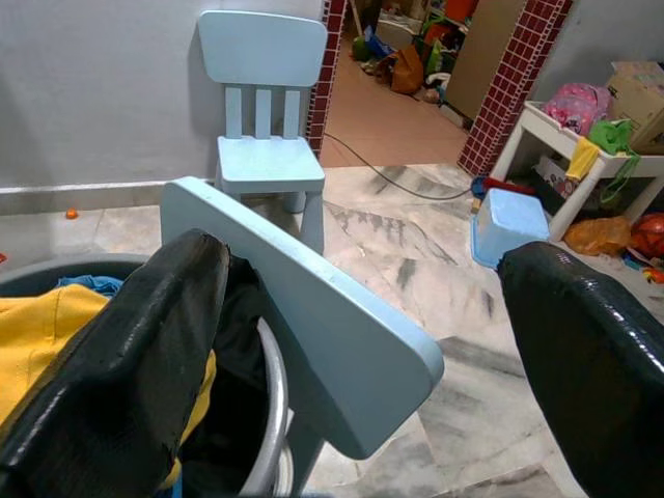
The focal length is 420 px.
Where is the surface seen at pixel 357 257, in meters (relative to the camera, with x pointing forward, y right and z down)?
(1.393, 0.087, 0.038)

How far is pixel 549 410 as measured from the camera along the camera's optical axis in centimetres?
8.3

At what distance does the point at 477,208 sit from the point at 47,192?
1.526 meters

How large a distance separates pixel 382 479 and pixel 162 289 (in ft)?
3.184

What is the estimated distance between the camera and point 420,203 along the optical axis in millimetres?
1700

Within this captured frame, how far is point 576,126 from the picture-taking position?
1.556 metres

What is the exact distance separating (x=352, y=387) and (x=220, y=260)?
34.9 cm

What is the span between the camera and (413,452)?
94.7 cm

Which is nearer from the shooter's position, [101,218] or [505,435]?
[505,435]

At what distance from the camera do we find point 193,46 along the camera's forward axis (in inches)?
46.62

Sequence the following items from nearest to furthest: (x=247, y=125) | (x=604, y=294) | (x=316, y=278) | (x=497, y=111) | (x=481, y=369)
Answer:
(x=604, y=294) → (x=316, y=278) → (x=481, y=369) → (x=247, y=125) → (x=497, y=111)

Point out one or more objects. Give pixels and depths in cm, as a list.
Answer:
- backrest (311, 301): 41.1 cm

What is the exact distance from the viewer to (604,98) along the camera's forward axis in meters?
1.544

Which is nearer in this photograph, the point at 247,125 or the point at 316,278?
the point at 316,278

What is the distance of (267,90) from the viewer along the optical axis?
4.182 feet

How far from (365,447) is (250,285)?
7.88 inches

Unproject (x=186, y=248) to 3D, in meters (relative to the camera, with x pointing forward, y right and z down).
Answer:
(0.085, -0.029, 0.000)

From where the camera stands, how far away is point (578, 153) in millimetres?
1522
